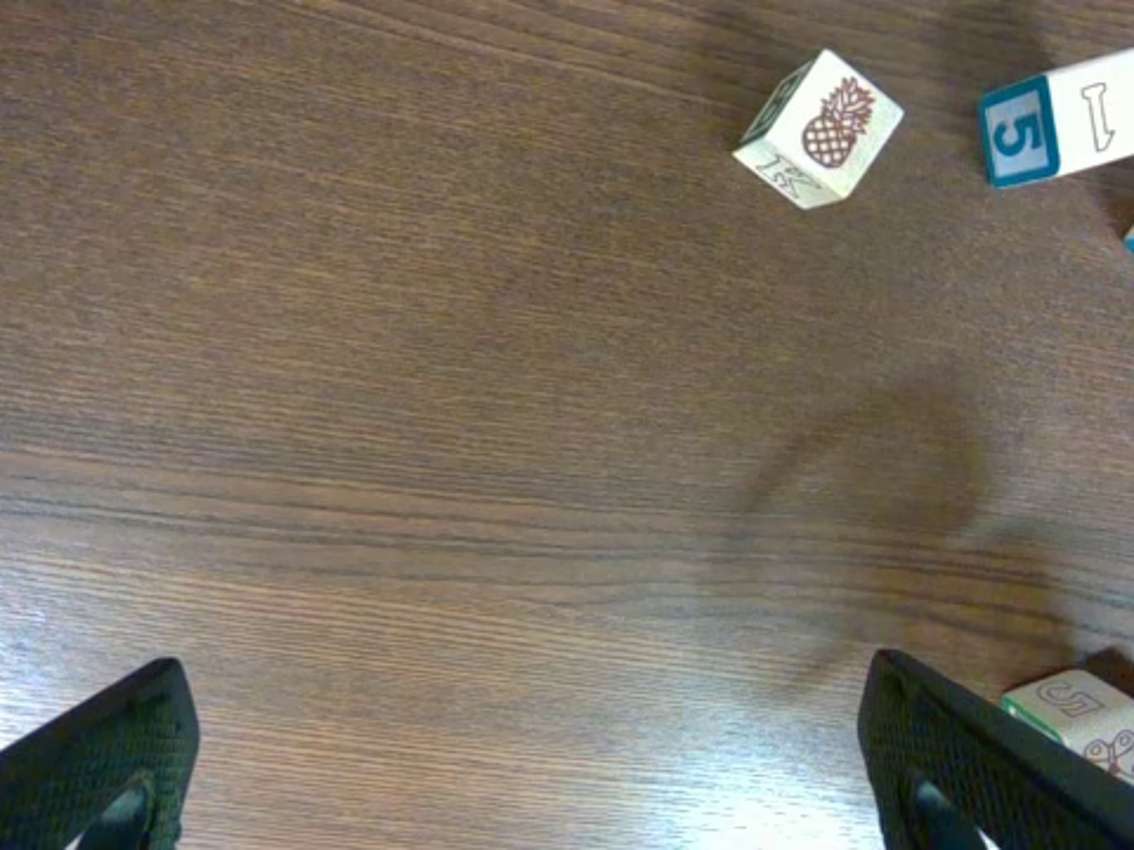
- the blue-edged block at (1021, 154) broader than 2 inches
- no
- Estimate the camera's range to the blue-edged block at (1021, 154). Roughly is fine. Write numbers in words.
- nine inches
